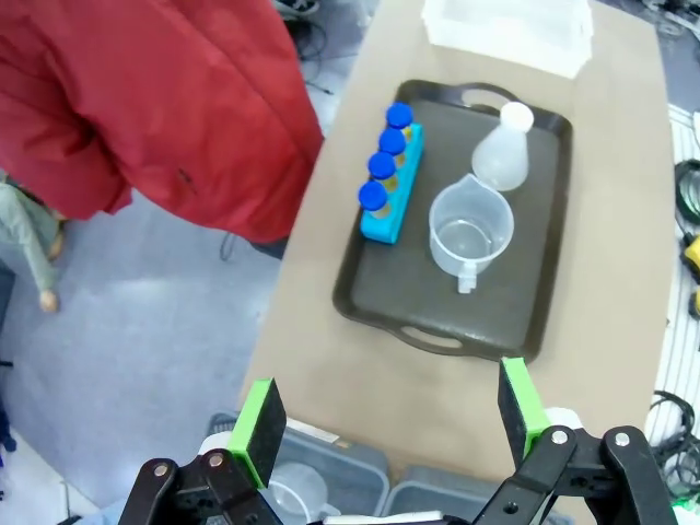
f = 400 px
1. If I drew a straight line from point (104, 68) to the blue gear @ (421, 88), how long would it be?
Not in frame
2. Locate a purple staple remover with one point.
Not in the image
